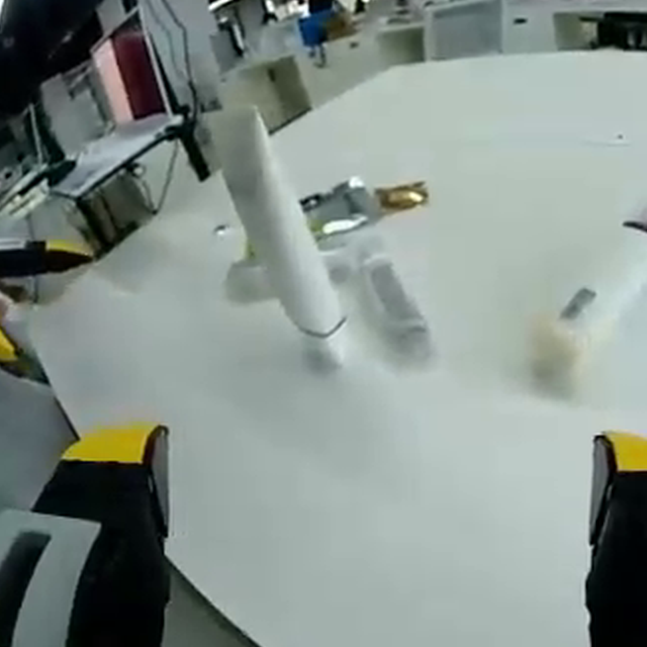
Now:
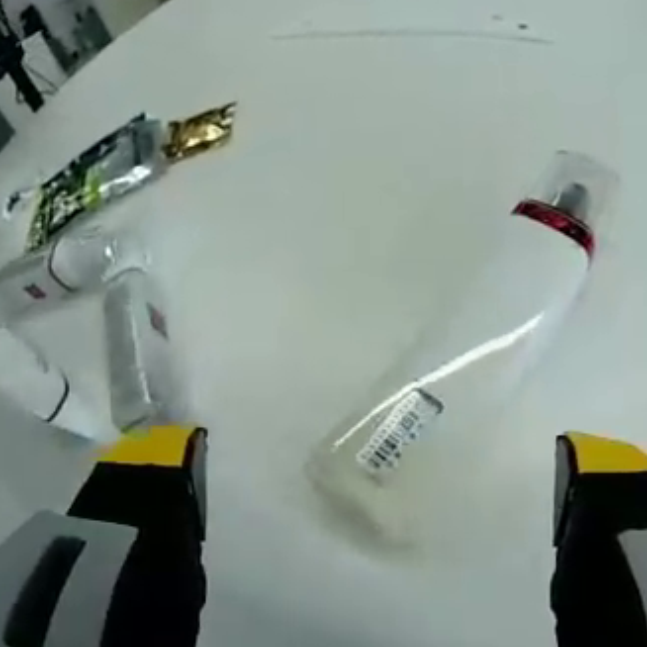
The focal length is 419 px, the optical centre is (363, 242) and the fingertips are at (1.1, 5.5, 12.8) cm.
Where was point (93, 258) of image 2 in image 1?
[338, 260]
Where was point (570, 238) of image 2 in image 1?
out of view
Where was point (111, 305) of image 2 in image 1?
[379, 275]
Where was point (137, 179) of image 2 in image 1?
[355, 222]
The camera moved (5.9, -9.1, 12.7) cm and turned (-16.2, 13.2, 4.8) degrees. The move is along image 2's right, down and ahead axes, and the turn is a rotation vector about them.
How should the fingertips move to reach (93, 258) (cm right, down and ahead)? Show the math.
In image 1: (338, 260)
Lens distortion: too large to triangulate
Estimated depth ≈ 21.3 cm
Right of the camera ≈ -16.2 cm
Down from the camera ≈ 0.9 cm
Offset = (right, down, depth) - fingertips = (-16.2, 0.9, 21.3) - (1.1, 5.5, 12.8) = (-17.3, -4.6, 8.5) cm
Would closing now pinch that exact spot? no
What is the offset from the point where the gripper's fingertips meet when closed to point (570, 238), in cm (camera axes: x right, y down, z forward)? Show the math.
In image 1: out of view, so can't triangulate
Estimated depth ≈ 14.1 cm
Right of the camera ≈ 7.6 cm
Down from the camera ≈ -0.1 cm
Offset = (right, down, depth) - fingertips = (7.6, -0.1, 14.1) - (1.1, 5.5, 12.8) = (6.5, -5.6, 1.3) cm
Would closing now pinch that exact spot? no
